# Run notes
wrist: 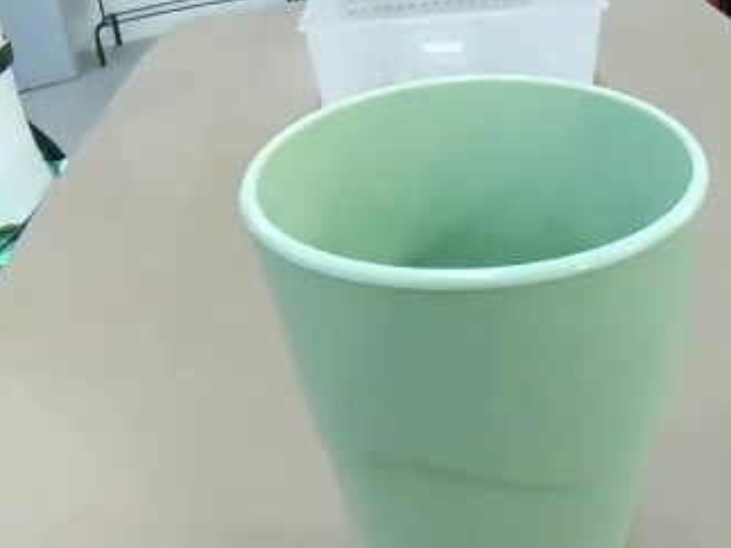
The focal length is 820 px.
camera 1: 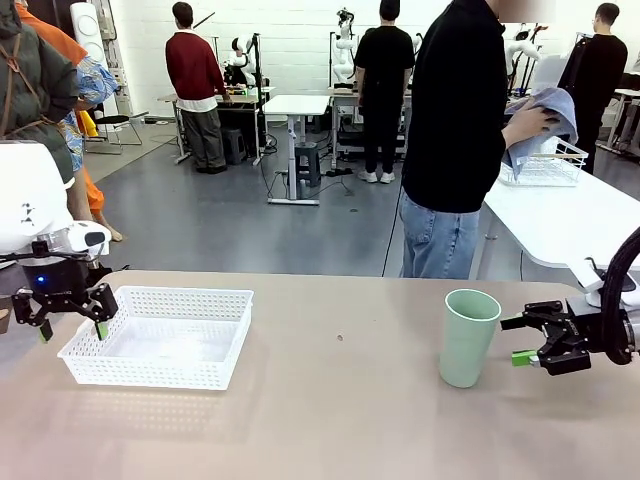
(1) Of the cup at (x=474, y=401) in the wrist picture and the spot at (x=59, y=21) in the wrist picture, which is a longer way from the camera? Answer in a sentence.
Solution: The spot at (x=59, y=21) in the wrist picture sits farther back.
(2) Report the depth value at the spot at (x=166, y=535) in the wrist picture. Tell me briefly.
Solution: About 11.4 inches.
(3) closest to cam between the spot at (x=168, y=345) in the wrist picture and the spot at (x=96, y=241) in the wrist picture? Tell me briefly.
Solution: Going with the spot at (x=168, y=345) in the wrist picture.
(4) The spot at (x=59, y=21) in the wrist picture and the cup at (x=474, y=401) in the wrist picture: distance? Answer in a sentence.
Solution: The distance is about 152.4 inches.
